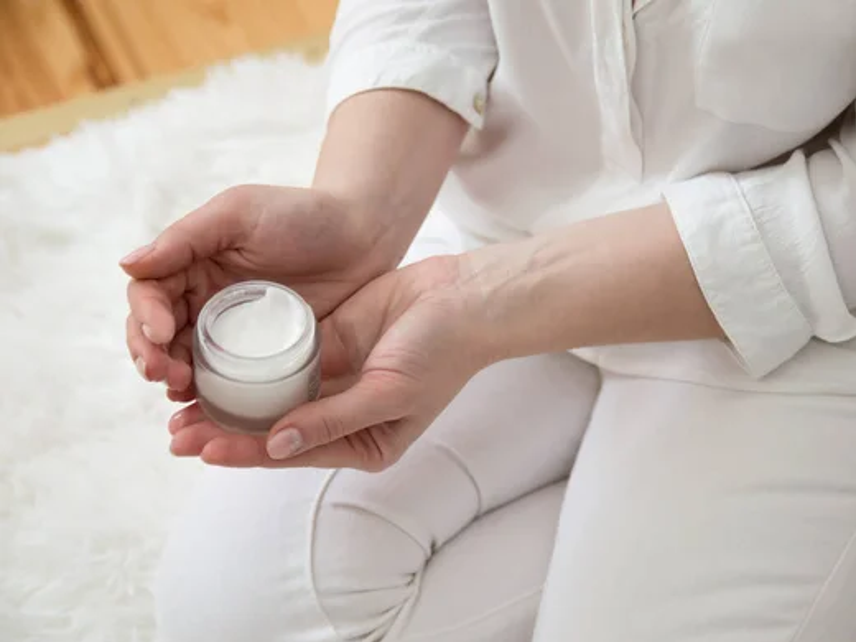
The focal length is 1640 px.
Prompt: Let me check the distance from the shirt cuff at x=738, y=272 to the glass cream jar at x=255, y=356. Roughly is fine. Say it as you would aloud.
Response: Twenty-five centimetres

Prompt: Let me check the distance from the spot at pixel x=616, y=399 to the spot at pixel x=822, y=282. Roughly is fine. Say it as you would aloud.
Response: Fifteen centimetres

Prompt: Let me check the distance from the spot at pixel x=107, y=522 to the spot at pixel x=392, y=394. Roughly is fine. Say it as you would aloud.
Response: Thirty-seven centimetres

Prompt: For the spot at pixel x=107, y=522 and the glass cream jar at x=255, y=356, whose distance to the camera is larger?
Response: The spot at pixel x=107, y=522

